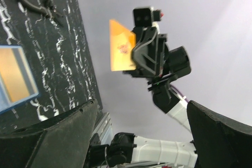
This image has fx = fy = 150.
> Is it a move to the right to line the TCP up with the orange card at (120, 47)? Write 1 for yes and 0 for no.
0
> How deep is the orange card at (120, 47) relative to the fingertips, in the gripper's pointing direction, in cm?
7.1
